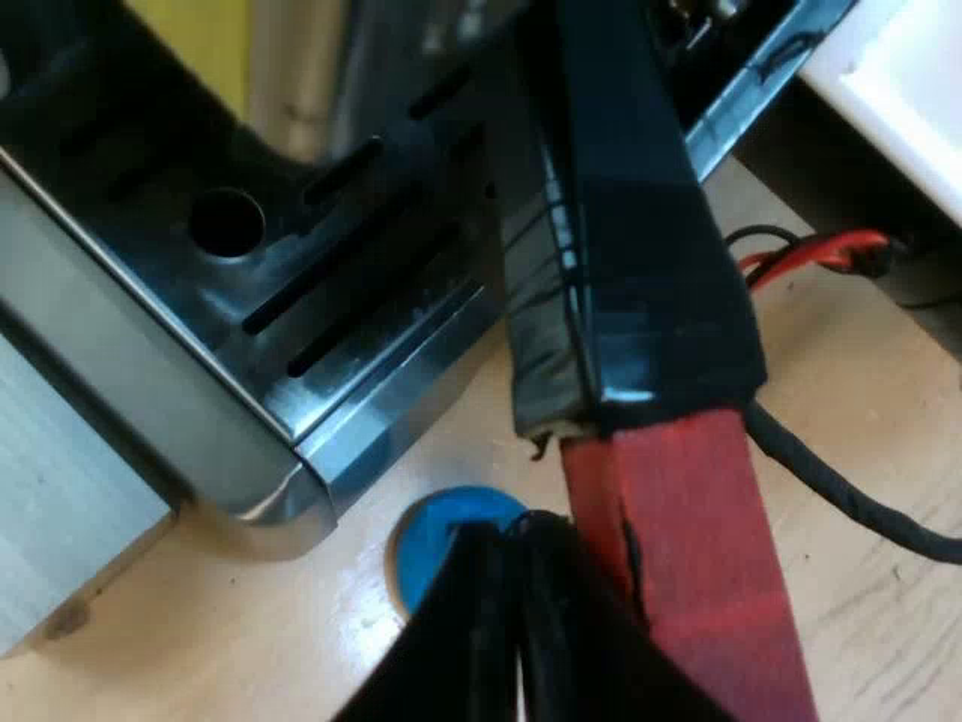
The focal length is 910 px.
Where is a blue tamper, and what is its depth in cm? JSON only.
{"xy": [436, 534], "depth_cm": 27.7}
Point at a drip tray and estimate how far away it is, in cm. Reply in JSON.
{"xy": [346, 286], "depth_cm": 24.5}
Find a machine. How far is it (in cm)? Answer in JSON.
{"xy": [181, 376], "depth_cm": 22.7}
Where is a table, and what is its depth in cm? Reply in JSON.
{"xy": [857, 406], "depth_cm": 36.2}
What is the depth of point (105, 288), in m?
0.225
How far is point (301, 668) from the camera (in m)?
0.274
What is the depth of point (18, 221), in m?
0.222
